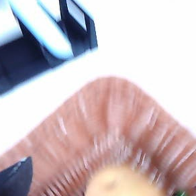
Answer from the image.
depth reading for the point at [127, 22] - 624 mm
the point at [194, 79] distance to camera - 516 mm
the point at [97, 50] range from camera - 584 mm
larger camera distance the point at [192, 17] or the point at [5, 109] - the point at [192, 17]
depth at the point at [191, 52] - 554 mm
